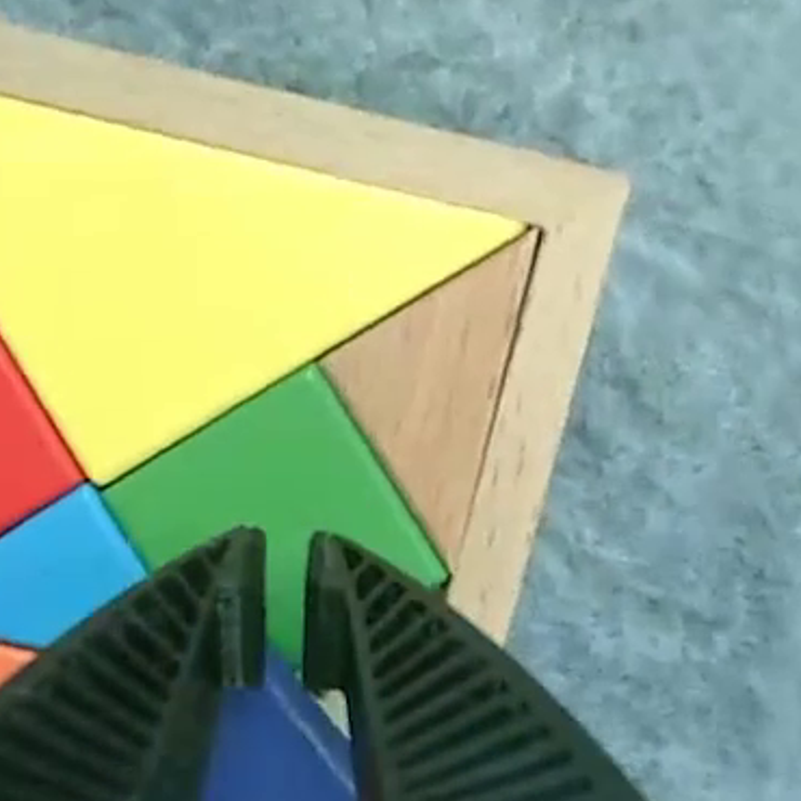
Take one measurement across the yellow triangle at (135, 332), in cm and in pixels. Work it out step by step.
True size ≈ 4.8 cm
Opposite edges: (100, 481), (182, 142)
Size in the image = √((182 - 100)² + (481 - 142)²) = 349 px
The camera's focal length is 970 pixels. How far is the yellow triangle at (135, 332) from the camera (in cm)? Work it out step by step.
Depth = focal length × true size / size in the image = 970 × 4.8 / 349 = 13.3 cm
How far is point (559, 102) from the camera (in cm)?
13.9
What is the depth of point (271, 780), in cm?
13.3
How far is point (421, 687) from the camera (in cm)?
9.6
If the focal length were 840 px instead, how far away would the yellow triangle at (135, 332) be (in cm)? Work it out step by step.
Depth = focal length × true size / size in the image = 840 × 4.8 / 349 = 11.6 cm
